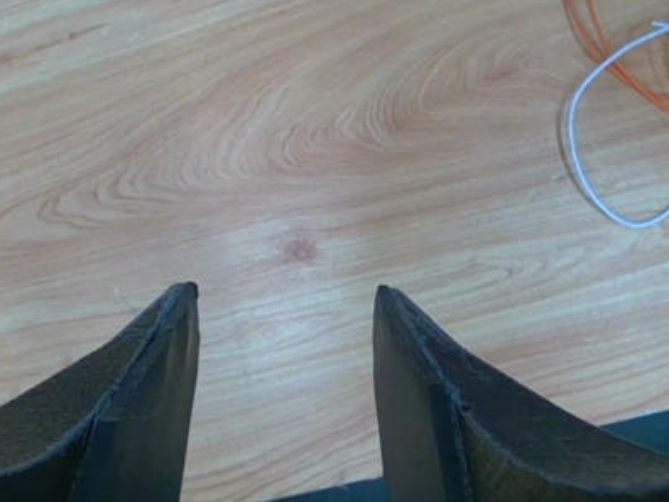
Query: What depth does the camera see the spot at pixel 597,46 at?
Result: 34.2 cm
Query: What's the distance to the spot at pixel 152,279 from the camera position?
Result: 36.4 cm
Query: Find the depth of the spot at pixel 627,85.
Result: 34.3 cm
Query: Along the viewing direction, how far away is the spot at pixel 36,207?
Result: 36.5 cm
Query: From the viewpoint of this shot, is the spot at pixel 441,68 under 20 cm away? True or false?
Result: false
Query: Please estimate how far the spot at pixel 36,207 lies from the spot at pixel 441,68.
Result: 21.5 cm
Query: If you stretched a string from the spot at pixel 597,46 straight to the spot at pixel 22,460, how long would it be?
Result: 33.7 cm
